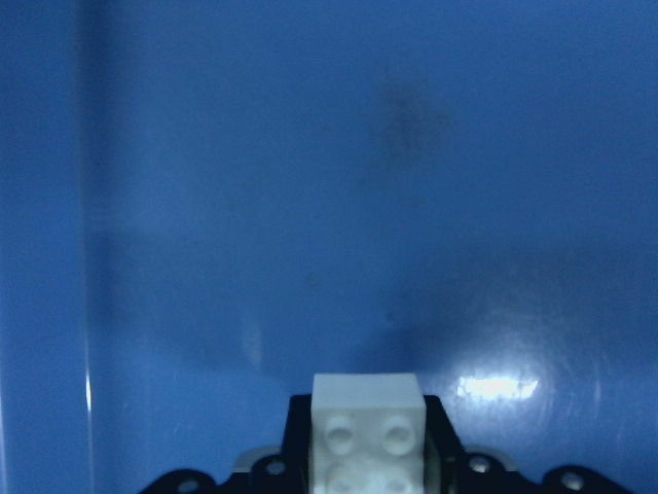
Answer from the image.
Q1. Give me the range from the camera to the surface at (557, 345). Give it in mm.
A1. I'd say 162 millimetres.

Q2. I want to know how far the surface at (581, 276) is from the camera. Give it in mm.
A2. 159 millimetres, roughly.

Q3. Distance of the surface at (118, 177) from the lens (mm)?
A3. It's 158 millimetres away.

Q4. Using depth, how far is the surface at (557, 345) from the surface at (604, 344) (mm)?
A4. Estimated: 16 millimetres.

Q5. what is distance of the surface at (429, 162) to the camera
Give it in mm.
A5. 157 millimetres, roughly.

